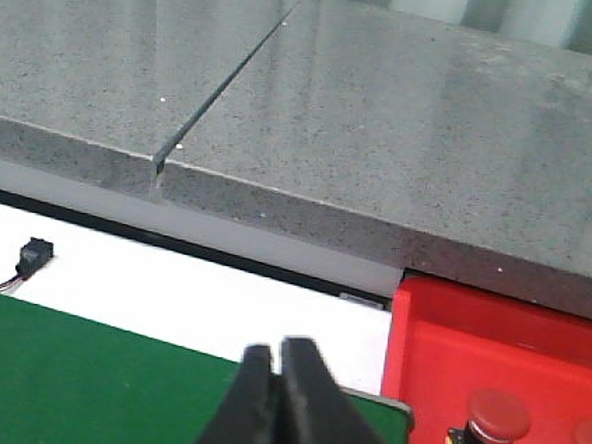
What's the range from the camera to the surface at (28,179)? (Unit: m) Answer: About 0.62 m.
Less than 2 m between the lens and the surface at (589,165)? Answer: Yes.
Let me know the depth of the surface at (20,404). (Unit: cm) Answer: About 38 cm.
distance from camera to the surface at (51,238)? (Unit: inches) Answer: About 24 in.
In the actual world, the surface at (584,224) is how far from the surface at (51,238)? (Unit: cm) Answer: About 47 cm.
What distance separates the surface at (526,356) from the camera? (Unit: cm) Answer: About 59 cm.
